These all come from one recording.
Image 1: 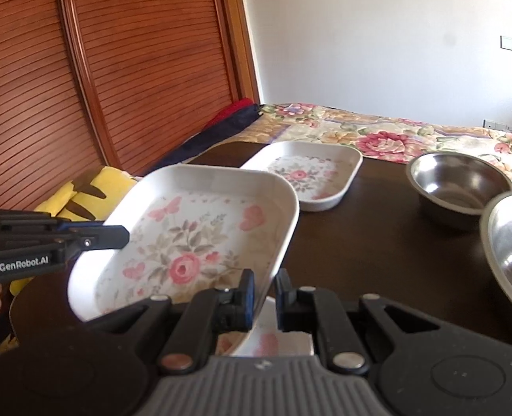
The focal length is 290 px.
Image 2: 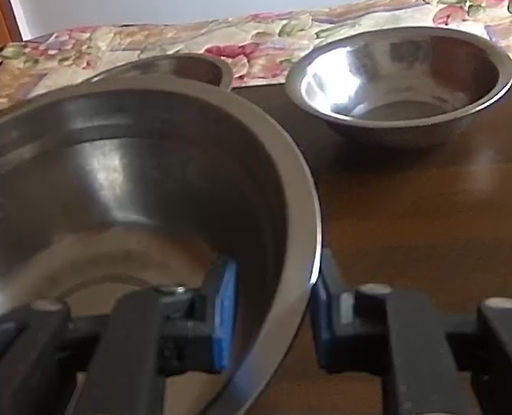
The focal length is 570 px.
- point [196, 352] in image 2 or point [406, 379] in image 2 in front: point [406, 379] in image 2
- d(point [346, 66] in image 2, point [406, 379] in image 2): 24.1 cm
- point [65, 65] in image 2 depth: 112.7 cm
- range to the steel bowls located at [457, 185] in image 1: 25.7 cm
